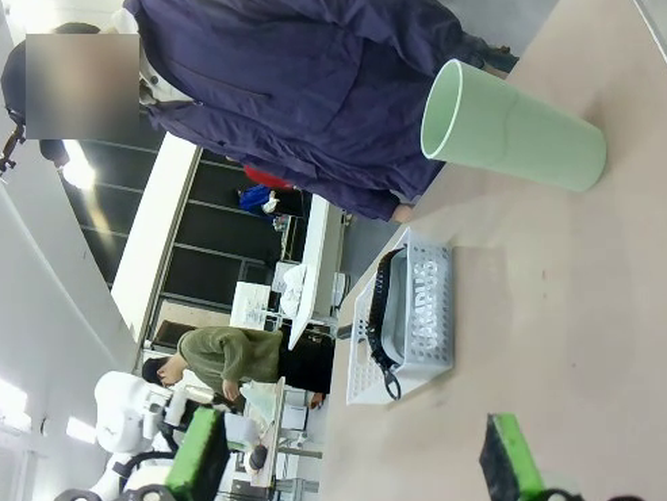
How far away from the viewer does the point at 471,405 sit (millimetres)?
Answer:
About 540 millimeters from the camera.
How far is the point at 591,71 from me, looking through this camera (millimetres)?
Answer:
Its depth is about 422 millimeters.
is the point at 356,489 more distant from the lens than the point at 654,84
(Y/N)
Answer:
Y.
If I'm looking through this camera, how far away is the point at 383,496 (millimetres)?
Answer:
About 730 millimeters from the camera.
